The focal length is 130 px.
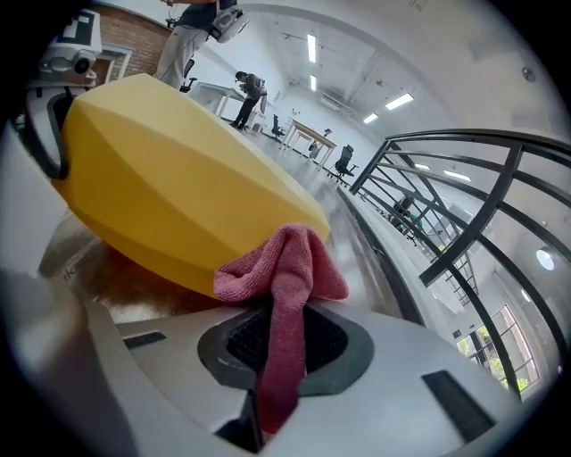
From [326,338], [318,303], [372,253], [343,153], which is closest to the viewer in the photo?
[326,338]

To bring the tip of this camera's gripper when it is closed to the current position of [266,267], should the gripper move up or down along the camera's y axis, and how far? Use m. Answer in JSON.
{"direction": "up", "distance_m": 0.027}

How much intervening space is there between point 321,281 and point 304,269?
21 mm

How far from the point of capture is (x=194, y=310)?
14.0cm

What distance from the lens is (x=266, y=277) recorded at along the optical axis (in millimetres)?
90

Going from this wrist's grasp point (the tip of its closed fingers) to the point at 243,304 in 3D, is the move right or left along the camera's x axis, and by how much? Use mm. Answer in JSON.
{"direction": "left", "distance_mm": 26}

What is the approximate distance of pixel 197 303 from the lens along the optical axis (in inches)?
5.86

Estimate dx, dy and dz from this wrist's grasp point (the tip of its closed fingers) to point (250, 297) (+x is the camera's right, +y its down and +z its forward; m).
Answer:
(-0.020, -0.005, -0.020)

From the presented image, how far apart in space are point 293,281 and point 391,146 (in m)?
2.041

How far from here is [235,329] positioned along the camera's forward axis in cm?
5.3

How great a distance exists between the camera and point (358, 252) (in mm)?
551

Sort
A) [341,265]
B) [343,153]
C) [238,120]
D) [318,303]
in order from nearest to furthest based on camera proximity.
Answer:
[318,303]
[341,265]
[238,120]
[343,153]

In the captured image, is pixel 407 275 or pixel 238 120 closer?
pixel 407 275

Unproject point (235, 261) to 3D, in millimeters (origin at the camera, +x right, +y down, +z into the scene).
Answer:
(-42, 26, 100)

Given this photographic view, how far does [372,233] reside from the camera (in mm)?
742

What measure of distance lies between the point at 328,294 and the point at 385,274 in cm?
59.8

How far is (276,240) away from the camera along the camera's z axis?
0.312ft

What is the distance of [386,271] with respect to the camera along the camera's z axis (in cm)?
51.5

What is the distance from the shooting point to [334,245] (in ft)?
1.560

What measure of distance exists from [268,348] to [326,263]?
7.6 centimetres

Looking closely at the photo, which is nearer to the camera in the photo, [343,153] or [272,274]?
[272,274]

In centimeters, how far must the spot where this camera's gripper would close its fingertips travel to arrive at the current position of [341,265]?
34.4

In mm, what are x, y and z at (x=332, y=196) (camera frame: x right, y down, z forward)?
(423, -318, 1257)

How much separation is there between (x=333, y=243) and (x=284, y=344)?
448mm

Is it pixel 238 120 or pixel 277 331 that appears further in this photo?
pixel 238 120

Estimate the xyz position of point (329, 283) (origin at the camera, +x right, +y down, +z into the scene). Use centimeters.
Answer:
(3.2, 4.2, 9.8)
